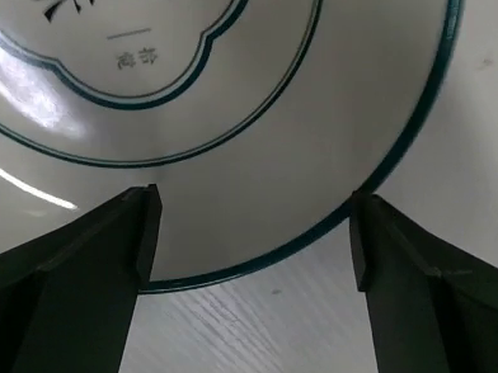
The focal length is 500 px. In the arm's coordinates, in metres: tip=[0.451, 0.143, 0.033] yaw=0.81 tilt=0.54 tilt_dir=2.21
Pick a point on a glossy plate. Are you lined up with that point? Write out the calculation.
Glossy plate: at (283, 143)
Where the gripper would land: (247, 180)
Error right in the image ≈ 0.012 m
Error up in the image ≈ 0.012 m
Image right, in the arm's axes = (cos(yaw), sin(yaw)) = (cos(0.81), sin(0.81)) = (0.689, 0.724)
Image up, in the arm's axes = (-sin(yaw), cos(yaw)) = (-0.724, 0.689)
Move = error right × image right + error up × image up = 0.012 × (0.689, 0.724) + 0.012 × (-0.724, 0.689) = (0.000, 0.017) m
Goal = tip + move = (0.451, 0.143) + (0.000, 0.017) = (0.451, 0.160) m
Distance to move = √(0.000² + 0.017²) = 0.017 m
Lined up (within 0.02 m)? 0.017 < 0.02, so yes
